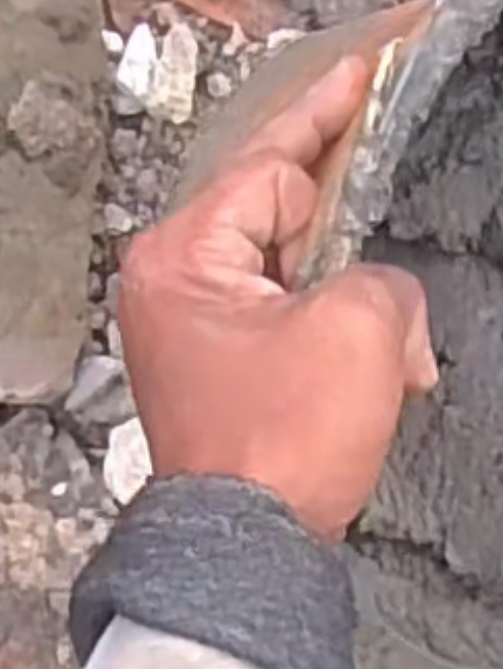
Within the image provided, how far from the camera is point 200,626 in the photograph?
0.274 m

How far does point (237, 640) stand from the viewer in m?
0.274

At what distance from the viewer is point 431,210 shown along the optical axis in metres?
0.453

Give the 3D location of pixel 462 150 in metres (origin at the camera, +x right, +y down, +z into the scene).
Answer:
(0.078, -0.068, 0.447)

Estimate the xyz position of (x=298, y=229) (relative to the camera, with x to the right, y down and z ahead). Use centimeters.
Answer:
(1.3, -2.8, 32.7)

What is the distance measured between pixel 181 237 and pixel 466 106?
0.173 meters

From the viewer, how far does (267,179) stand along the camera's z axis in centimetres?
32.2

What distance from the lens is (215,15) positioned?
0.611m

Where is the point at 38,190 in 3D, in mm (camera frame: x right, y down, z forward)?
(-98, -67, 553)

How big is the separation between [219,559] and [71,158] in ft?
1.055

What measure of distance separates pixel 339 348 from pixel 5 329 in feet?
0.947

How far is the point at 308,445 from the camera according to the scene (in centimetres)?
29.4

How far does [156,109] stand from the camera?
595 millimetres

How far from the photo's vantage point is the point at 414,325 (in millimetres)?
319

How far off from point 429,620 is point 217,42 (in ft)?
0.987

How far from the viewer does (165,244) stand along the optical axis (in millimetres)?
315

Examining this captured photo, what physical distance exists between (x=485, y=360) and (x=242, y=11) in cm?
24.7

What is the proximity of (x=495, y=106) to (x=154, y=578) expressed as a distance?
242mm

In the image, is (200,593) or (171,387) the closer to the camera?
(200,593)
